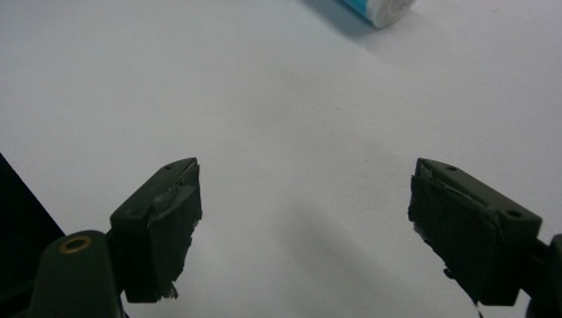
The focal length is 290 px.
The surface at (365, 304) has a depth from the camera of 13.5cm.
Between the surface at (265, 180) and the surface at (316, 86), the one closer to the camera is the surface at (265, 180).
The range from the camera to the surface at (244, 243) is 14.7cm.
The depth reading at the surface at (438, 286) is 13.9cm.
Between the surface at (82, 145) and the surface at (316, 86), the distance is 14.7cm.
